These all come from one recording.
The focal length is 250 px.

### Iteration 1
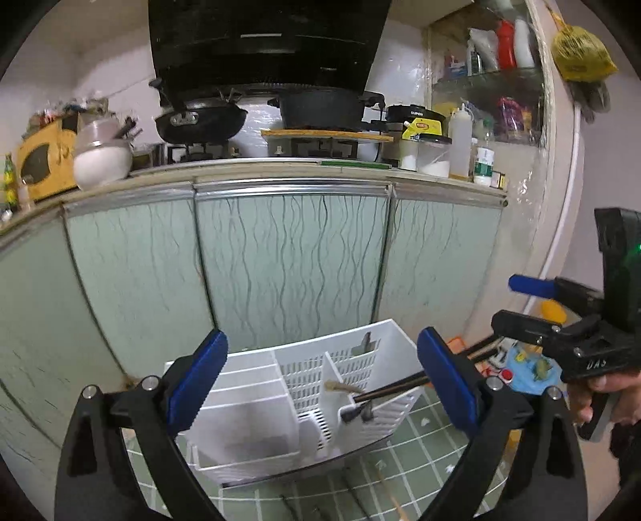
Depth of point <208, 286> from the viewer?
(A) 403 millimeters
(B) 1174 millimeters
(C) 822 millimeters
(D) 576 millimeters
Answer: D
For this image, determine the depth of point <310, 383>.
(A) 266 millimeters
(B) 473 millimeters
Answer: A
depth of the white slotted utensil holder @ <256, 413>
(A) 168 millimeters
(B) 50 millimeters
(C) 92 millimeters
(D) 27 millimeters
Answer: A
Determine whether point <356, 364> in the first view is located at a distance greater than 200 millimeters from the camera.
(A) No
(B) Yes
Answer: B

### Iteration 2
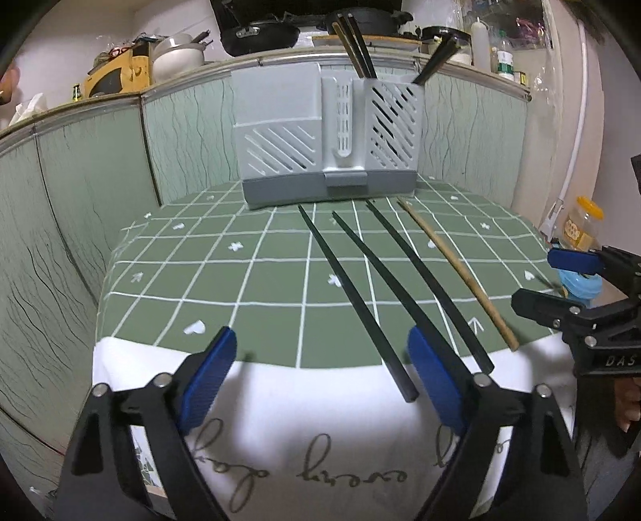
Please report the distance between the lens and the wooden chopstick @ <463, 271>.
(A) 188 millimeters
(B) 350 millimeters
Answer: A

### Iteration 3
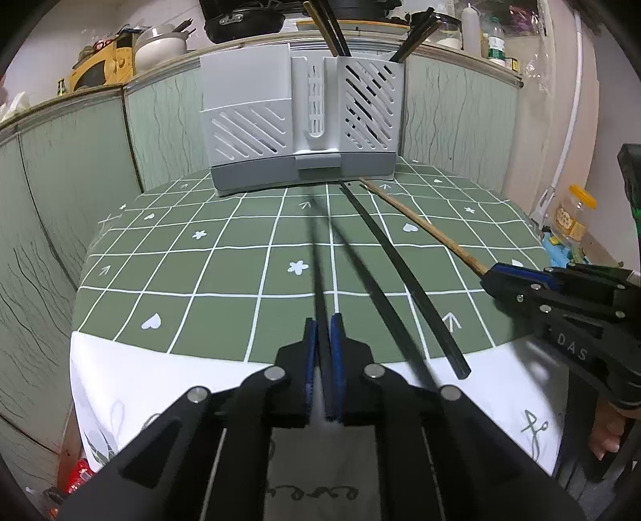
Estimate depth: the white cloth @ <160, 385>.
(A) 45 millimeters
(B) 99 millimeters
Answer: B
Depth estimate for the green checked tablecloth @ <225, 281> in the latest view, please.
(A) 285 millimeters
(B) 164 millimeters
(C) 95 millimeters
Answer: B
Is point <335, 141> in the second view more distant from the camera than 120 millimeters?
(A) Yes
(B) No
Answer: A

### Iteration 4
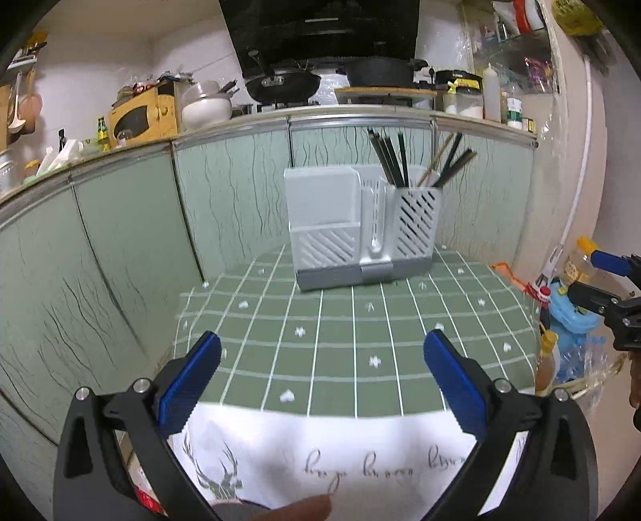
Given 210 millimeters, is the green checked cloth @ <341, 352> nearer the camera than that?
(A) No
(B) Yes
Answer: A
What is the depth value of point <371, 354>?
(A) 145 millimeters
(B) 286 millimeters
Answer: B
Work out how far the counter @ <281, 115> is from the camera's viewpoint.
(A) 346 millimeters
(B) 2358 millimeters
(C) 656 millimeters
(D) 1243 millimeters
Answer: C
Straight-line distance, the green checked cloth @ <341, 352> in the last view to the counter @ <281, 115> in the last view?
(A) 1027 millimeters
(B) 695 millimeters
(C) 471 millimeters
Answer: B
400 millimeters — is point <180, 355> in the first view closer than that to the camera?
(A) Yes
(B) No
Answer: B
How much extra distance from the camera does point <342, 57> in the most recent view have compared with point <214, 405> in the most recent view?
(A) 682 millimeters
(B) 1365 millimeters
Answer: A
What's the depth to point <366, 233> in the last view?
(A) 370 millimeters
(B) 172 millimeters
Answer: A
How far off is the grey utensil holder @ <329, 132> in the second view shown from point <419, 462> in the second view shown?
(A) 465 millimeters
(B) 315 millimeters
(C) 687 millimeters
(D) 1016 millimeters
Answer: B
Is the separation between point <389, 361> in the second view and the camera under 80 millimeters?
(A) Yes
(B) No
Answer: B
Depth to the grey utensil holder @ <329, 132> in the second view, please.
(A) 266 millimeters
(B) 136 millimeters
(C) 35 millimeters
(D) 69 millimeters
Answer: A
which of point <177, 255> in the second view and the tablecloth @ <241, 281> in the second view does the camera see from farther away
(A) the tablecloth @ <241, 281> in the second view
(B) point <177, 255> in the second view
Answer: B
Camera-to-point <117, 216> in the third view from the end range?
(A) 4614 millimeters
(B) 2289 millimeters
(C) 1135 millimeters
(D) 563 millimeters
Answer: D
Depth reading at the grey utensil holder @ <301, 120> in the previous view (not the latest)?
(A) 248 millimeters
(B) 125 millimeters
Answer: A
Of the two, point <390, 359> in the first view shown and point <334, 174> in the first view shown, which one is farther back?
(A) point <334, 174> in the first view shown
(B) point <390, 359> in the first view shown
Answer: A
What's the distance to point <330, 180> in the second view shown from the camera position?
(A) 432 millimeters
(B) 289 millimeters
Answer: B
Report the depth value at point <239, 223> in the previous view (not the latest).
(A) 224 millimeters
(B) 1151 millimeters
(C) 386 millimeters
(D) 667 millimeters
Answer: A
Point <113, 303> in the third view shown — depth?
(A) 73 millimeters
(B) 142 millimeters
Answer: B
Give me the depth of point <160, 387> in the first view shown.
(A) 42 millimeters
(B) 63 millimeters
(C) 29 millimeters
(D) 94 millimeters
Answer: B
